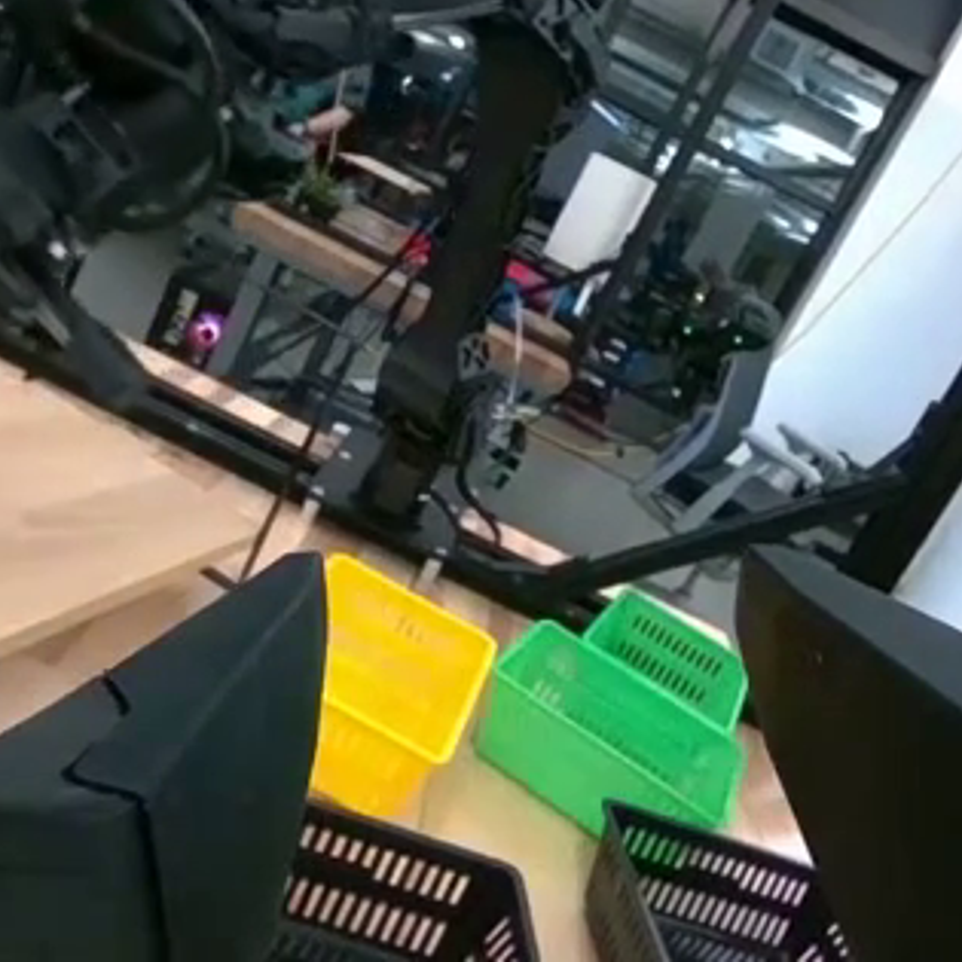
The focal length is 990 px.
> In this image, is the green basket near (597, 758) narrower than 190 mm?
yes
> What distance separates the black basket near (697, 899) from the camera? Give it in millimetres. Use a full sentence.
The range from the camera to the black basket near (697, 899) is 518 mm.
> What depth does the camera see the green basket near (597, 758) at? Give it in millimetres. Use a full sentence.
By my estimate, the green basket near (597, 758) is 557 mm from the camera.
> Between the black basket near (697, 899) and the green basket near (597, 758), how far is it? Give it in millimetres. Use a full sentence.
Taking depth into account, the green basket near (597, 758) and the black basket near (697, 899) are 87 mm apart.
